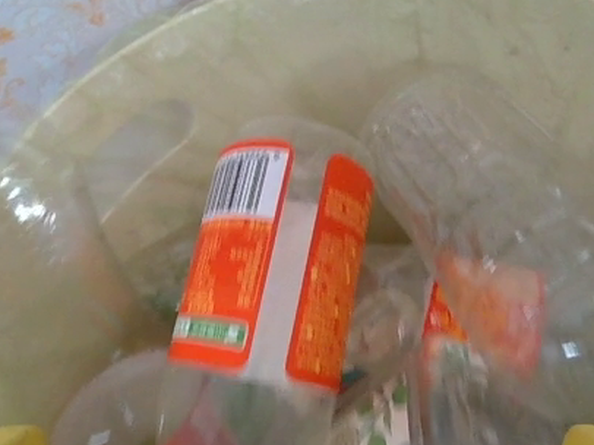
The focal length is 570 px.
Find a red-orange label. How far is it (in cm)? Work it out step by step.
Location: (332, 270)
Endpoints: (311, 381), (350, 159)
Apparent span = √((350 - 311)² + (381 - 159)²) = 225 px
True span ≈ 7.5 cm
Distance from the camera = focal length × true span / apparent span = 570 × 7.5 / 225 = 19.0 cm
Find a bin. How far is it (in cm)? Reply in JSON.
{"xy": [322, 30], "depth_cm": 23.5}
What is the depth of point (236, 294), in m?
0.17
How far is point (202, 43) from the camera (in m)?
0.24
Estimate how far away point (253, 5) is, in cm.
22.8
